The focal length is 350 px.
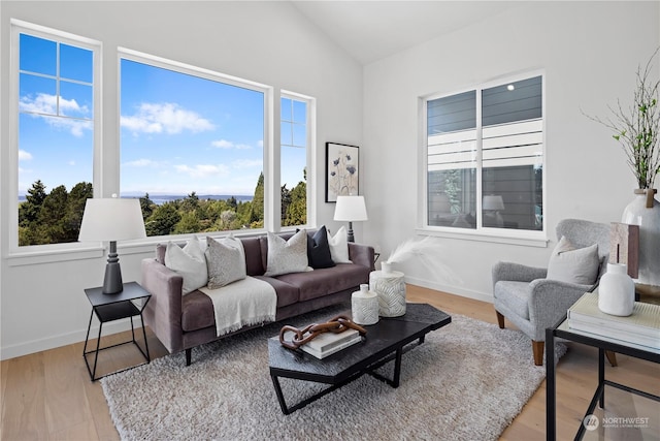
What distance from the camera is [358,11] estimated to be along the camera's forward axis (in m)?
4.16

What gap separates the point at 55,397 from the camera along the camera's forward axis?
2117 mm

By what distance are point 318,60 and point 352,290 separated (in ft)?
9.96

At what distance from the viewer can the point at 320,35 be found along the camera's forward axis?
4625 millimetres

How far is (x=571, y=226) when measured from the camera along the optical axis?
3.01 metres

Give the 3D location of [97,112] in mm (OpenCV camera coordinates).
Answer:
(-2036, -948, 3064)

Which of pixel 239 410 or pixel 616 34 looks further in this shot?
pixel 616 34

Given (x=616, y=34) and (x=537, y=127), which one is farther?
(x=537, y=127)

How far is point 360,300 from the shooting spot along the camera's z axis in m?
2.21

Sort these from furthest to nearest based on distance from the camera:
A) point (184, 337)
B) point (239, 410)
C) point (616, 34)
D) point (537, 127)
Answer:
1. point (537, 127)
2. point (616, 34)
3. point (184, 337)
4. point (239, 410)

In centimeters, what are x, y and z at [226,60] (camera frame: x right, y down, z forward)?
(-112, -172, 377)

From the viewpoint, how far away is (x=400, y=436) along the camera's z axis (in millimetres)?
1736

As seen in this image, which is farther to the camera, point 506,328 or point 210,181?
point 210,181

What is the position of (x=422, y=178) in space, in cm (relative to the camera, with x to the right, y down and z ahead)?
(122, -56, 464)

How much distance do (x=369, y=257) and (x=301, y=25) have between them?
303cm

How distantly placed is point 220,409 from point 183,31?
3383mm

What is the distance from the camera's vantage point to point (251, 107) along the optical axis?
13.6ft

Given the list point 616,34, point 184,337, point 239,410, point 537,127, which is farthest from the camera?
point 537,127

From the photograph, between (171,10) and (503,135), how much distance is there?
3.65 meters

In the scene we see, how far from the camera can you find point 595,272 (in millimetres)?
2584

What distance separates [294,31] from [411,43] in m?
1.50

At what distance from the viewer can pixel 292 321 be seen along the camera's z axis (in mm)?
3330

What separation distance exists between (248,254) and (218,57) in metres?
2.12
